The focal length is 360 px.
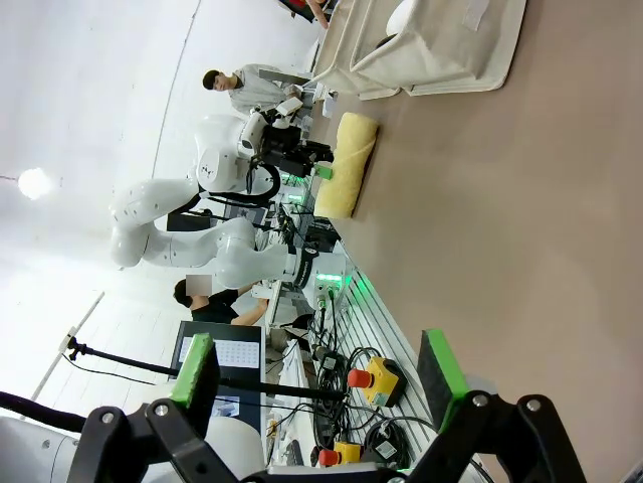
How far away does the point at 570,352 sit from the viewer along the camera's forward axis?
21.7cm

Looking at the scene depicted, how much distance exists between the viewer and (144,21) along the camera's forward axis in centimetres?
346.9

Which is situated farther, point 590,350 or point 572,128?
point 572,128

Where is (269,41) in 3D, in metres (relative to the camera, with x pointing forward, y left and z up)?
(4.055, 0.655, 2.573)

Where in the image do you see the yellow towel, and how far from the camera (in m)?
[344,176], 0.704 m

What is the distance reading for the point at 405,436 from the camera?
62.3 cm

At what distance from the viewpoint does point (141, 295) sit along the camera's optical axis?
4166 millimetres

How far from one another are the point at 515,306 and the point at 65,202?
16.739ft

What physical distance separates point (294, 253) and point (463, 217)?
29.96 inches

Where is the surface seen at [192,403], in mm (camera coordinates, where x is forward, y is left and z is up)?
(103, 40, -48)

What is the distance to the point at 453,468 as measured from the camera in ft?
0.235

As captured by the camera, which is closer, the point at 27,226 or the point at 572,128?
the point at 572,128

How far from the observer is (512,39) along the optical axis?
317 millimetres

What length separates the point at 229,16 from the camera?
378.2 cm

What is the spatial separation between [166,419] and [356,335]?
2.922 ft

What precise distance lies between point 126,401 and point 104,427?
3465 mm

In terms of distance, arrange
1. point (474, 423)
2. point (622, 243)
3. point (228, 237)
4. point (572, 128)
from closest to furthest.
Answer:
point (474, 423) → point (622, 243) → point (572, 128) → point (228, 237)

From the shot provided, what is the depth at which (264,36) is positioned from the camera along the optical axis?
4016 mm
